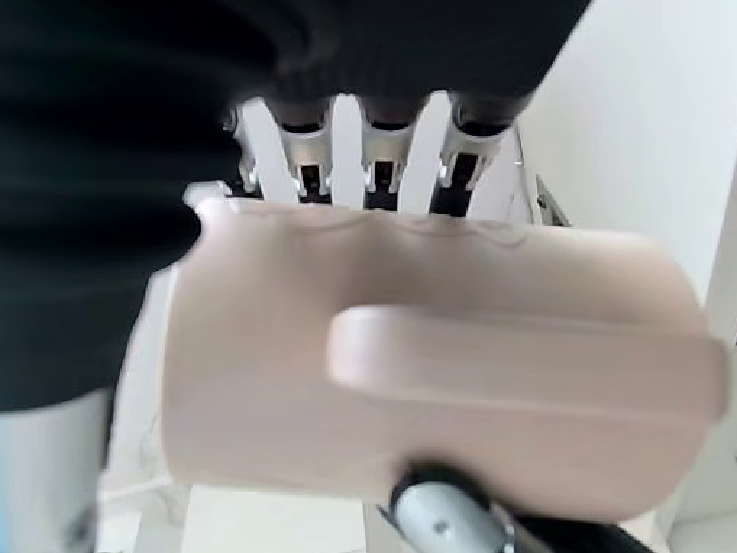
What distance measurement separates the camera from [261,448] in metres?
0.111

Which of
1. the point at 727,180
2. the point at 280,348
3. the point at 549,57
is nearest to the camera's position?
the point at 549,57

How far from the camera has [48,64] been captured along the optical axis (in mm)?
44

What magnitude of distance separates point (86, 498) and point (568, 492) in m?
0.113

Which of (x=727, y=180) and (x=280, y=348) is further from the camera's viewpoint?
(x=727, y=180)

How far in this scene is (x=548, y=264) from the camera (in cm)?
12.4

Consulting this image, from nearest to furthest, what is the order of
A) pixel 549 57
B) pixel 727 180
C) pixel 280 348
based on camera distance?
1. pixel 549 57
2. pixel 280 348
3. pixel 727 180

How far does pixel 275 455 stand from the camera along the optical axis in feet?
0.367

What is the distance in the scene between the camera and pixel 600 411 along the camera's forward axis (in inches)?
4.11

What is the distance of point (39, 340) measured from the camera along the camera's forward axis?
59 mm

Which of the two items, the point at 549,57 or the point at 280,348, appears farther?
the point at 280,348

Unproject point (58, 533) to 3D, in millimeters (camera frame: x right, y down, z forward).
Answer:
(-55, 46, 75)

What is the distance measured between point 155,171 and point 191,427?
7.5 cm

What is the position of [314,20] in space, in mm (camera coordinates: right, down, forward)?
(-7, -34, 63)

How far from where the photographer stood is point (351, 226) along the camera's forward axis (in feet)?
0.414

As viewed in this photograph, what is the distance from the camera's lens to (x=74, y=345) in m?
0.063

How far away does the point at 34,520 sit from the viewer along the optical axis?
0.071 metres

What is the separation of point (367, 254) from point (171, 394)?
6.1cm

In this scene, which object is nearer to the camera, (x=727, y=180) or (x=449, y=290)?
(x=449, y=290)

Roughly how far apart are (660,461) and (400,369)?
72mm

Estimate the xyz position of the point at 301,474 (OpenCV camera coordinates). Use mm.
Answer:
(-17, 51, 115)

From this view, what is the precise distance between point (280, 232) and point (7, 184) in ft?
0.249

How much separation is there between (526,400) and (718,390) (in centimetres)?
4.1
